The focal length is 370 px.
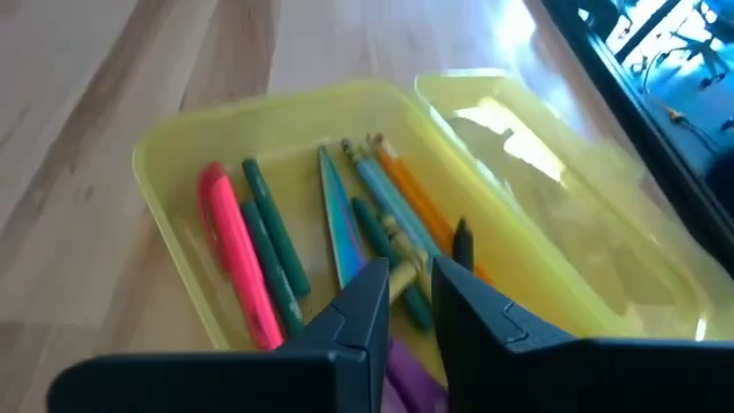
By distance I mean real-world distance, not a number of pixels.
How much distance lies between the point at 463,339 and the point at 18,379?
0.143 m

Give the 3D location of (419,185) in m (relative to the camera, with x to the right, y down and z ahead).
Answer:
(0.025, -0.013, 0.209)

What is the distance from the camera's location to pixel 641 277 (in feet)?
0.785

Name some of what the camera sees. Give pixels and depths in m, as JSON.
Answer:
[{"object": "black pen", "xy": [461, 240], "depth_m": 0.184}, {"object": "pink marker", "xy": [235, 270], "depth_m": 0.152}]

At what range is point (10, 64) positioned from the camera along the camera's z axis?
0.607ft

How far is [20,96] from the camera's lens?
176 millimetres

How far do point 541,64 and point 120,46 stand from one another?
35.8cm

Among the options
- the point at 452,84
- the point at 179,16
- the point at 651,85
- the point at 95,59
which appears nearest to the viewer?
the point at 95,59

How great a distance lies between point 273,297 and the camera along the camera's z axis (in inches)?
6.02

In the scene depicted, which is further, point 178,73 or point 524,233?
point 178,73

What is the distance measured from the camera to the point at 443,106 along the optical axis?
279mm

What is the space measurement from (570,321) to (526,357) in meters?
0.142

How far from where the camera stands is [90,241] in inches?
5.88

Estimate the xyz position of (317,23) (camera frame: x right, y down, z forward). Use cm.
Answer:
(-4.5, -14.5, 29.1)

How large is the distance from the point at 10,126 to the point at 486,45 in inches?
14.02

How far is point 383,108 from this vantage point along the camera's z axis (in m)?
0.214

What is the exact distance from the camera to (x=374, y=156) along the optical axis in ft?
0.707

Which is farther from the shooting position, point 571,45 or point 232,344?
point 571,45
